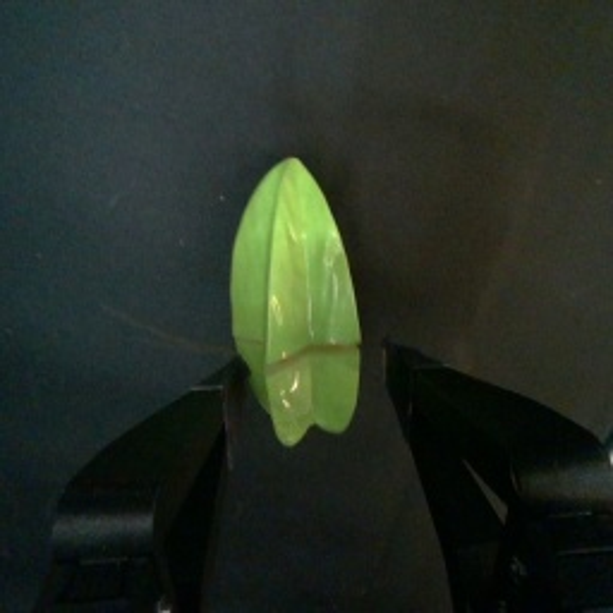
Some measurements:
Input: Is the point at (573, 453) nearer the camera than the point at (360, 573), or is it the reverse? Answer in a sentence.
Output: In this photo, of the point at (573, 453) and the point at (360, 573), the one closer to the camera is the point at (573, 453).
Input: is the camera less than 0.1 metres away from the point at (379, 525)
Output: nope
Input: Camera-to-point at (58, 427) range? Answer in a sentence.
Output: The scene depth at the point at (58, 427) is 0.169 metres.
